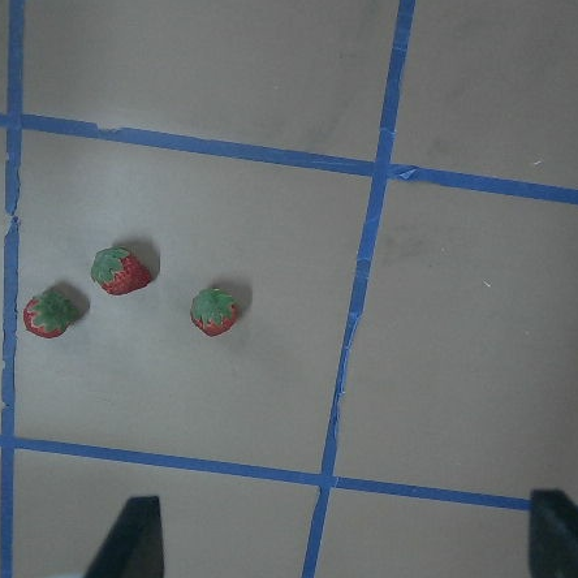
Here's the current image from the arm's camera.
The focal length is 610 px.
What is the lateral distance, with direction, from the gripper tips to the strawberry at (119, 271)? 12.9 cm left
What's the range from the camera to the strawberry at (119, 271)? 38.9 cm
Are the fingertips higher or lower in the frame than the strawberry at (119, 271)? lower
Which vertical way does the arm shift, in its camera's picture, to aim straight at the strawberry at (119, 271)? up
